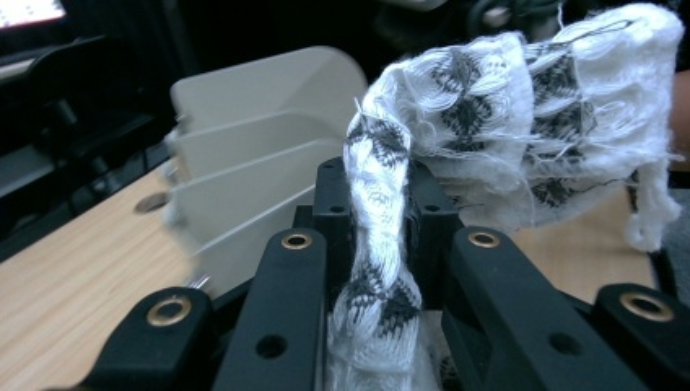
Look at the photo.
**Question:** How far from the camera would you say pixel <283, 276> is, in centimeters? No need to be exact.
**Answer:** 6 cm

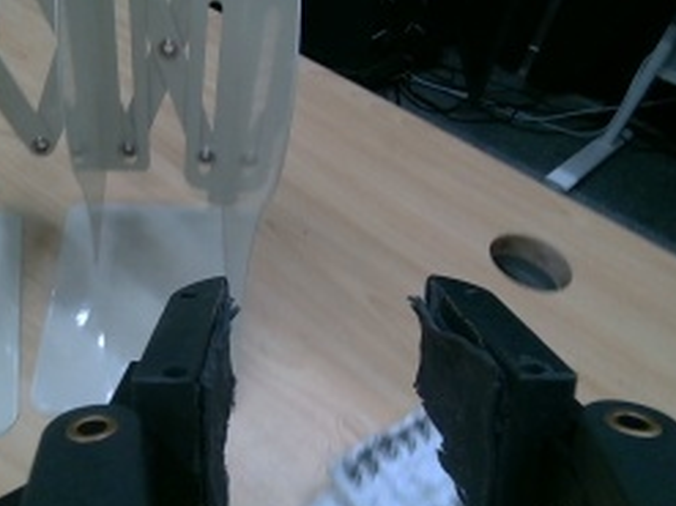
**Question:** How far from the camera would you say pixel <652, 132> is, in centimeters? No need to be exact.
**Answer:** 192 cm

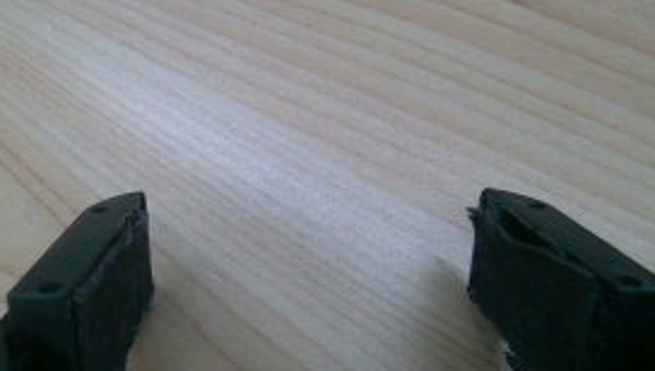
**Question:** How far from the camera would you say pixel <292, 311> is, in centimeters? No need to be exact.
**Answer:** 11 cm

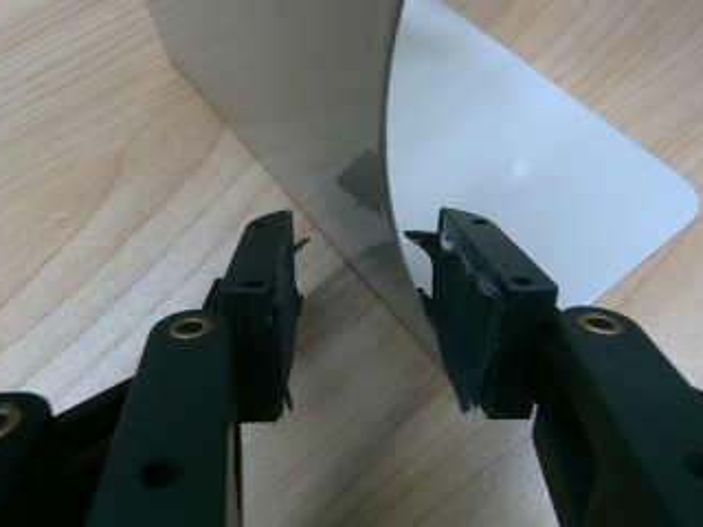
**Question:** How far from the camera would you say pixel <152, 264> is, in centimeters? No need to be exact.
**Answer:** 12 cm

